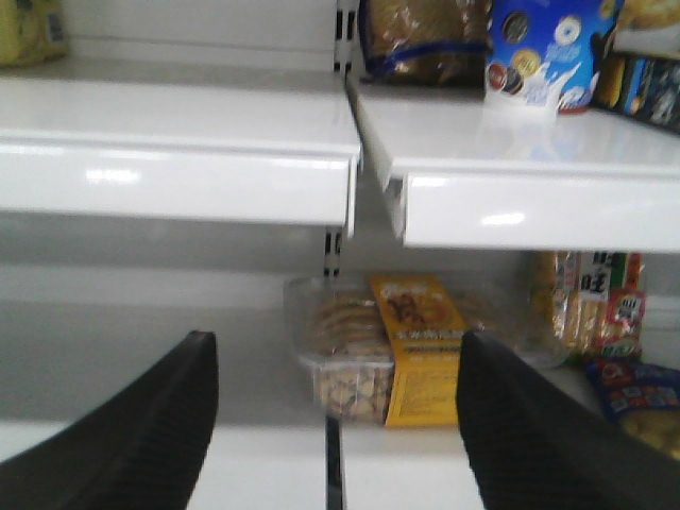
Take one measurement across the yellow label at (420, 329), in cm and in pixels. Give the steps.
Physical size ≈ 15.5 cm
Edge pixels: (414, 275), (431, 424)
Size in pixels = √((431 - 414)² + (424 - 275)²) = 150 px
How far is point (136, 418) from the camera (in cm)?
8.0
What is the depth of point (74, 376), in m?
0.53
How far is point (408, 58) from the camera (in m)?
0.43
